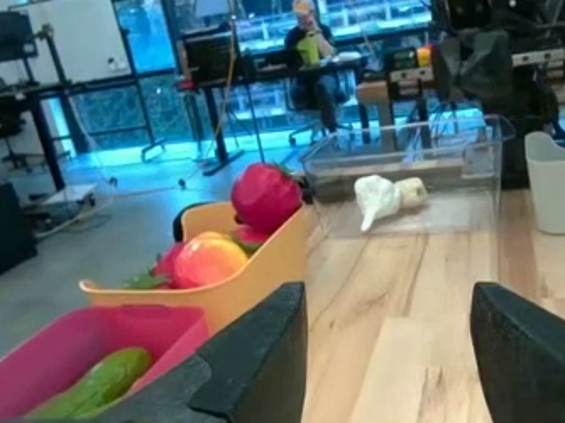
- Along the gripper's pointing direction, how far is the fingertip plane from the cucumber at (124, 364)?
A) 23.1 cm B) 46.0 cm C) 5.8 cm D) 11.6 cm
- A
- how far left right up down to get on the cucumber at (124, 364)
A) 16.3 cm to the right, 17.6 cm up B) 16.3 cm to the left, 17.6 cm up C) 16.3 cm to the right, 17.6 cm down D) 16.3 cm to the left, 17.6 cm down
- D
